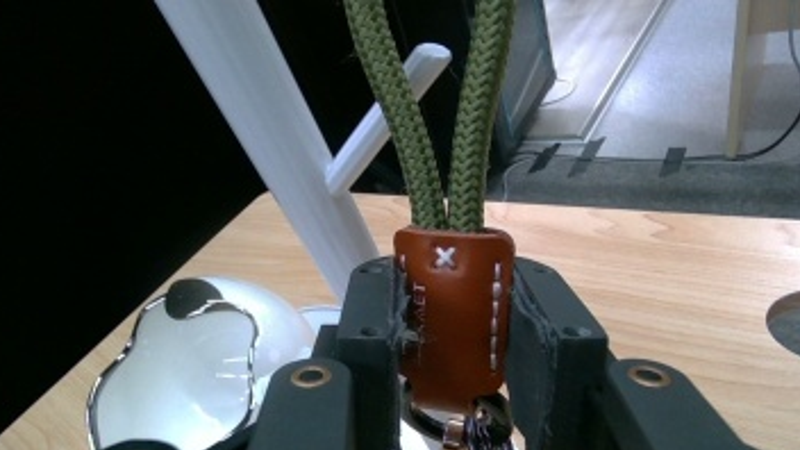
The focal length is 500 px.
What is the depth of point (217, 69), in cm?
11.4
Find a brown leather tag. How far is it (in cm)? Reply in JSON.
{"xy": [455, 267], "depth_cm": 9.2}
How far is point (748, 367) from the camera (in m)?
0.252
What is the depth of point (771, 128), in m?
1.340
